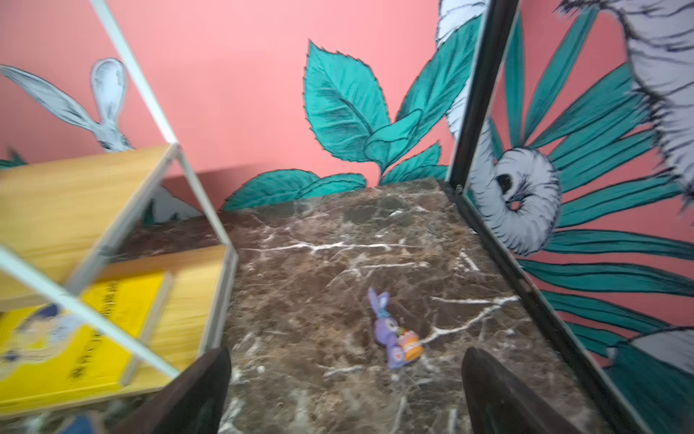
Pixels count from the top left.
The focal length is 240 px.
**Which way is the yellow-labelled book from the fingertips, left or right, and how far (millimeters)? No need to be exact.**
left by 333 mm

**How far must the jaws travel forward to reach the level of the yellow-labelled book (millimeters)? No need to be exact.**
around 121 mm

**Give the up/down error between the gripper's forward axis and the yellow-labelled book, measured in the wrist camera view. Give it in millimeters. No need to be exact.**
down by 176 mm

